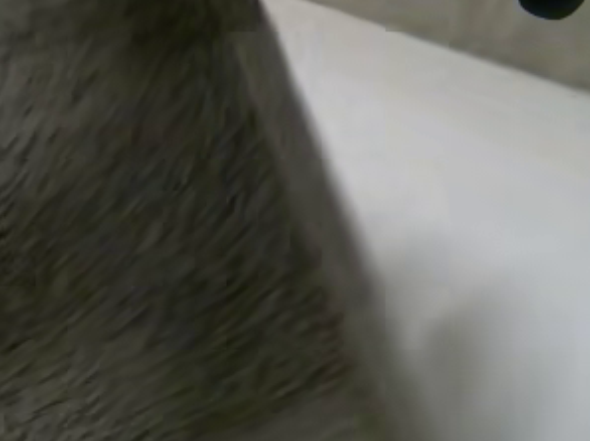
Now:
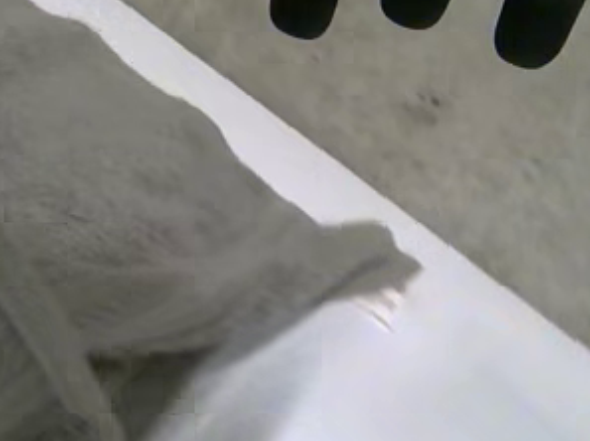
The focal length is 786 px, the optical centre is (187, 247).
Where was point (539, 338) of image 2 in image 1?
out of view
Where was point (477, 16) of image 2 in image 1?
out of view
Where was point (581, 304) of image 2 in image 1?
out of view
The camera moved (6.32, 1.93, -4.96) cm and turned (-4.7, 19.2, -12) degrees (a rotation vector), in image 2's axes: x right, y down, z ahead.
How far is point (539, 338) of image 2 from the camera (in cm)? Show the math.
Same point in image 1: out of view, so can't triangulate
Depth by eye ≈ 52.1 cm
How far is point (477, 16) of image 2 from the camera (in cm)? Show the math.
Same point in image 1: out of view, so can't triangulate
Depth by eye ≈ 54.2 cm
